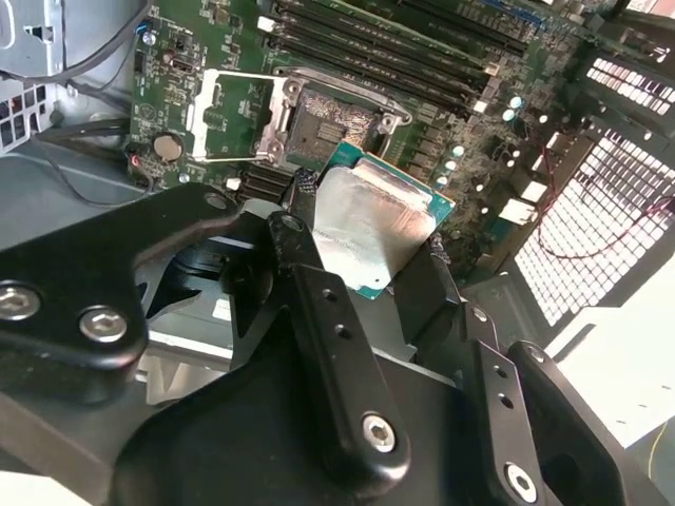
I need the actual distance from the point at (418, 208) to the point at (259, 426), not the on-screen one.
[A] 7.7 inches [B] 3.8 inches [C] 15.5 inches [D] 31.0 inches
[B]
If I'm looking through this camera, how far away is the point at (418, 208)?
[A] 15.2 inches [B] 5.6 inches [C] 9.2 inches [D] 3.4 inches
[B]
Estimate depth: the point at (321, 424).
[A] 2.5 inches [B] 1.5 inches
[A]
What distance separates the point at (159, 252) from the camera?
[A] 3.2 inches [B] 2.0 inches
[A]
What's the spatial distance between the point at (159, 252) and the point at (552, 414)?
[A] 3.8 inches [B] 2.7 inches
[A]
